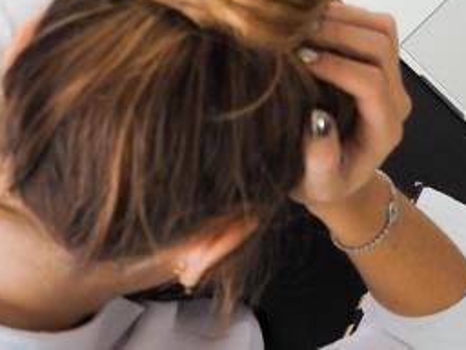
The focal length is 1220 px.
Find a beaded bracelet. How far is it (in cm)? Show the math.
Pixel: (384, 228)
Opposite edges: (352, 254), (395, 186)
Size in the image = sqrt((395 - 352)^2 + (254 - 186)^2) = 80 px
Real size ≈ 5.4 cm
Distance = focal length * real size / size in the image = 1220 * 5.4 / 80 = 82.3 cm
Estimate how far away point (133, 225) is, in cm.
60.9
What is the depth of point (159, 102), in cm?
57.9
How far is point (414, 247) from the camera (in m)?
0.82
